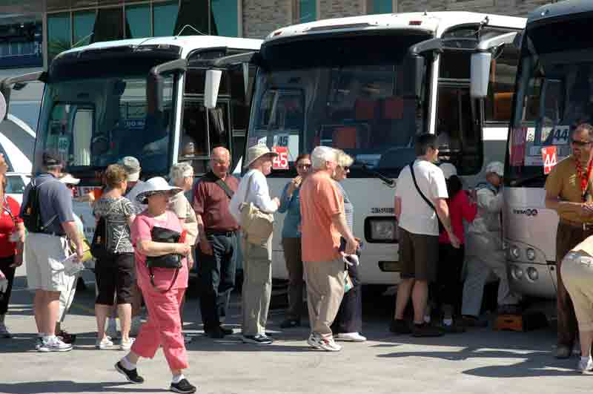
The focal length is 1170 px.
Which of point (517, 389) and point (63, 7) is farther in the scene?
point (63, 7)

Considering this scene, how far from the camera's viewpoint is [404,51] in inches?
457

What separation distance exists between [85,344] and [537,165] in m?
4.38

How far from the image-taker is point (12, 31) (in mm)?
36188

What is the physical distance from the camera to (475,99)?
1209cm

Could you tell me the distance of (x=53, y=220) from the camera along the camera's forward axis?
33.4 feet

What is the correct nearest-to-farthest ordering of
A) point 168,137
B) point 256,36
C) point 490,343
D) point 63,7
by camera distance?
1. point 490,343
2. point 168,137
3. point 256,36
4. point 63,7

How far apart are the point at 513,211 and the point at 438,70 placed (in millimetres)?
1768

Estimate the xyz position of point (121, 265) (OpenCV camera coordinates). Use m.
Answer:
(-1.52, 0.60, 10.23)

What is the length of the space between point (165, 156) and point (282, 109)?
1.74 metres

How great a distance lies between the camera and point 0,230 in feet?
36.1

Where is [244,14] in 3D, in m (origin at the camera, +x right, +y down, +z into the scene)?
(-1.28, -4.54, 29.16)

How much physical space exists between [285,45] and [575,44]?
10.7 ft

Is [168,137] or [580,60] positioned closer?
[580,60]

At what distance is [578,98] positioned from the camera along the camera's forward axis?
33.8 feet

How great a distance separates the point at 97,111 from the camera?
1397 centimetres

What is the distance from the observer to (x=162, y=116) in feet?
44.1

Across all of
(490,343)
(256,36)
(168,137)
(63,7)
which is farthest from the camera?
(63,7)

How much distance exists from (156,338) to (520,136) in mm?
4093

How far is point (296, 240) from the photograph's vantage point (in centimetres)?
1157

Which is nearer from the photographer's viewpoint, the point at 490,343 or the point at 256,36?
the point at 490,343

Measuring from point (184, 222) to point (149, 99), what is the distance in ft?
11.3

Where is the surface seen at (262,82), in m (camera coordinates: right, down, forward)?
(-0.36, -1.23, 12.62)
